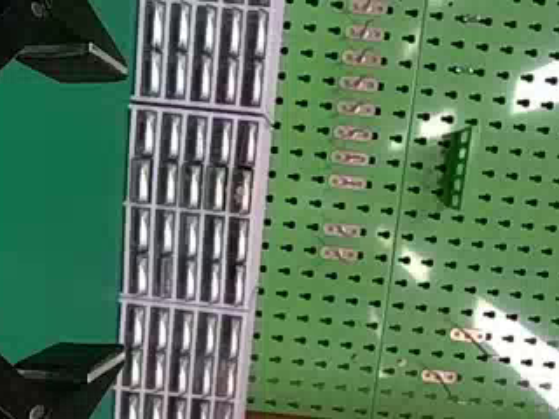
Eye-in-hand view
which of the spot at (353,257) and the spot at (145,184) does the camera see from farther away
spot at (353,257)
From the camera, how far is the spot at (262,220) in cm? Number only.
79.0
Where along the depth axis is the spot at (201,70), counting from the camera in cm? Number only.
62.8
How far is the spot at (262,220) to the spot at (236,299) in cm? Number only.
19.1
